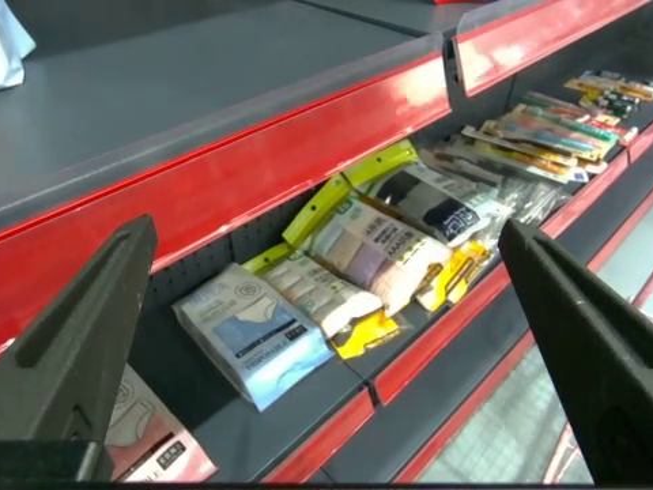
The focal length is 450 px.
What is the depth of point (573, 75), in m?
1.279
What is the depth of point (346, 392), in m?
0.573
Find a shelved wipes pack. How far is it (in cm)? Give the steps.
Location: (260, 339)
Opposite edges: (215, 362), (288, 301)
Size in the image = sqrt((288 - 215)^2 + (362 - 301)^2) = 95 px
Real size ≈ 12.8 cm
Distance from the camera = focal length * real size / size in the image = 450 * 12.8 / 95 = 60.6 cm
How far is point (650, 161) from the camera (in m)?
1.546
